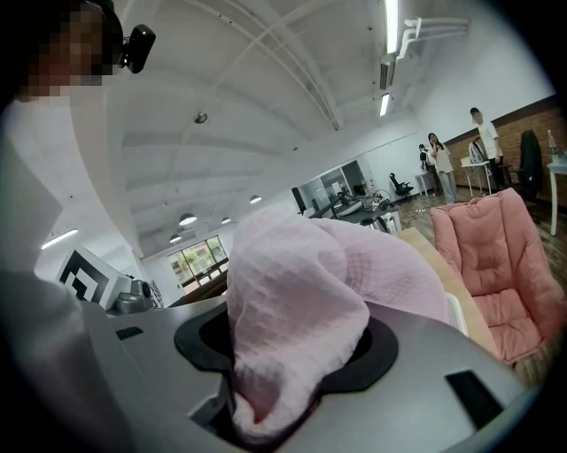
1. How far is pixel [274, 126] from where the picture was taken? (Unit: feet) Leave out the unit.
11.1
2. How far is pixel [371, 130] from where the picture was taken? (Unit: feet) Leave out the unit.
12.1
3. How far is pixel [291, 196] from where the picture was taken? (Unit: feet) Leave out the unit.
21.6
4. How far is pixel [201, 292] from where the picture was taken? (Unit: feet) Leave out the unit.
1.6
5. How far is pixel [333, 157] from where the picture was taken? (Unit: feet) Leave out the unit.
16.0
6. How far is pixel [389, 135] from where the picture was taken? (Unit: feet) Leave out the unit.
11.2
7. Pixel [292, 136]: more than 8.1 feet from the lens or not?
Yep.
